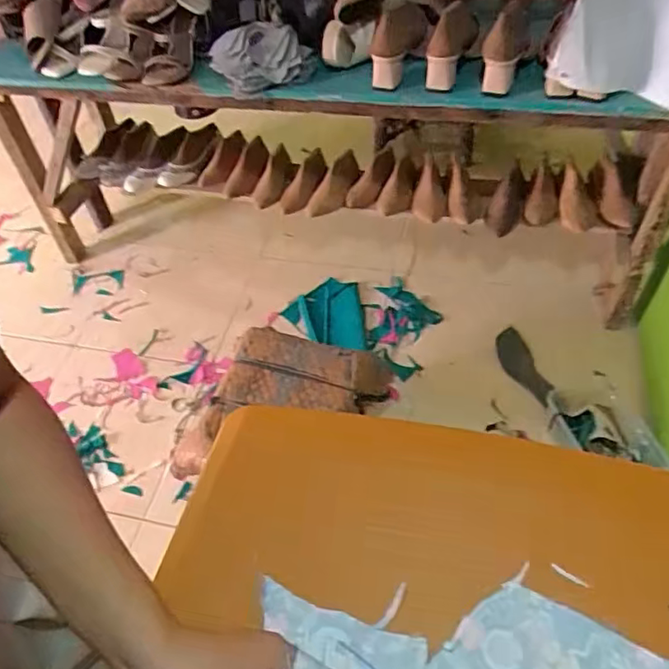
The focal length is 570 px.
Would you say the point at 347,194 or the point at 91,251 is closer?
the point at 347,194

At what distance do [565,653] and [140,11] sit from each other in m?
1.323

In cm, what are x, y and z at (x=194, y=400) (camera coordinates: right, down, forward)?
(-33.1, 15.6, 136.4)

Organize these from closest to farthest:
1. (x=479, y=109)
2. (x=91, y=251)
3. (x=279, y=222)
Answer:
(x=479, y=109) < (x=279, y=222) < (x=91, y=251)

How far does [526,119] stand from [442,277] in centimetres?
55.5

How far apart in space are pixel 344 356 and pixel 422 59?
1.915 feet

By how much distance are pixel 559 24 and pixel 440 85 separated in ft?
0.724

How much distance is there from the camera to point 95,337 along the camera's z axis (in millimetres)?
1524

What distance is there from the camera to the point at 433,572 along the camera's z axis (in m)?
0.460

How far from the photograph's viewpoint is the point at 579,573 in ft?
1.427

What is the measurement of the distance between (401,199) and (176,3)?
65.1 cm

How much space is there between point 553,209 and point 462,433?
3.295ft

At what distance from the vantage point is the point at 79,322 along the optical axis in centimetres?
154.9

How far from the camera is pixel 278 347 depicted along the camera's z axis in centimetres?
112.5

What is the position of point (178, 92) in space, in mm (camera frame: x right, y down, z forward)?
(-312, -483, 1129)

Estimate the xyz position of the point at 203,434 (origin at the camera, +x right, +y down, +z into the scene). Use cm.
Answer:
(-23.2, 17.6, 101.9)

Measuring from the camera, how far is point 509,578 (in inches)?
17.44

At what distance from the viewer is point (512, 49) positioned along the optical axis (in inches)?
40.90

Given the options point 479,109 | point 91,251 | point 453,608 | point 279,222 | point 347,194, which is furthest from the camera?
point 91,251

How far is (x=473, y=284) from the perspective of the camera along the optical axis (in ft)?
4.921

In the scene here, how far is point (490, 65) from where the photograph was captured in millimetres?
998

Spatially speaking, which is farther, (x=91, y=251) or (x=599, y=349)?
(x=91, y=251)

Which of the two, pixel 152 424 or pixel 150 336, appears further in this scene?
pixel 150 336
